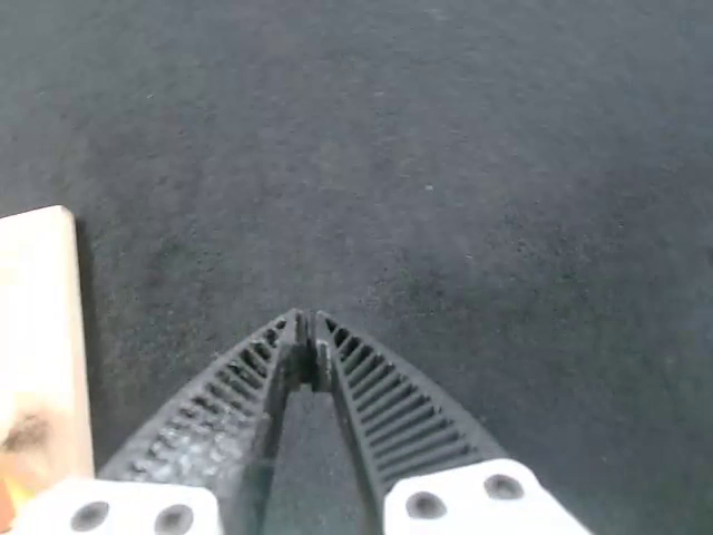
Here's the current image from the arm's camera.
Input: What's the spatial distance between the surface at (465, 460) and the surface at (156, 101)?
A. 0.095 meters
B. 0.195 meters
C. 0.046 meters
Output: B.
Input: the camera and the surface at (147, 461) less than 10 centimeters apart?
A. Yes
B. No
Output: A.
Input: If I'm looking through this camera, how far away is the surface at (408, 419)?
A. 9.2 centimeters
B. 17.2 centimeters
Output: A.
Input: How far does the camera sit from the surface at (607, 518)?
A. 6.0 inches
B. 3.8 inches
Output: A.
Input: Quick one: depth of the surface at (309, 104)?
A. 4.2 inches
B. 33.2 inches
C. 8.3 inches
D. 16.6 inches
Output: C.
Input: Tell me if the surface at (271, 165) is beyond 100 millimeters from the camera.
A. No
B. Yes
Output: B.
